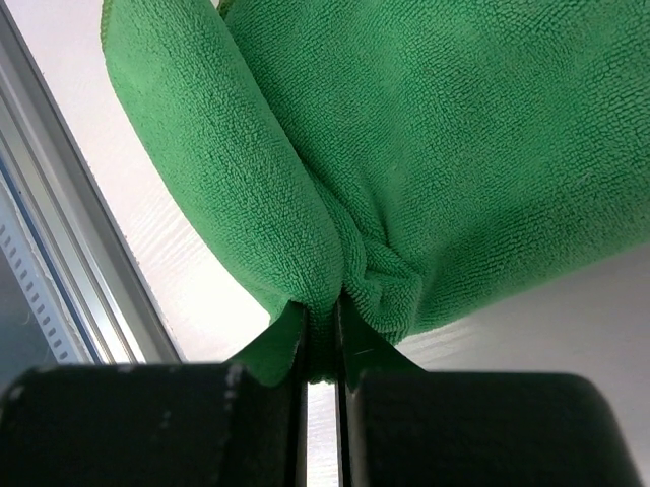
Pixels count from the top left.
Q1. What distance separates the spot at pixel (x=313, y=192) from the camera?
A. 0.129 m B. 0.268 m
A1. A

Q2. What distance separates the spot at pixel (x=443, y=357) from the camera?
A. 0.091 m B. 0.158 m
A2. B

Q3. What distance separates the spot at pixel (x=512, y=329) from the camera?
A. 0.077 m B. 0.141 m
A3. B

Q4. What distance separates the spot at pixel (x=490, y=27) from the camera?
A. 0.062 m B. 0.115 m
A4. B

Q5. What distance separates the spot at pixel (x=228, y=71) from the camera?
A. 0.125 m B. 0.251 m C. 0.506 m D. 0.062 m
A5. A

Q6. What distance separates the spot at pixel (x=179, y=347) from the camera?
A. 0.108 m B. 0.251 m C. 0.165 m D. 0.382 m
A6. B

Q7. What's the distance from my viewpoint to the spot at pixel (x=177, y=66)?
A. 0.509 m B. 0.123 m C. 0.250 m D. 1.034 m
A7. B

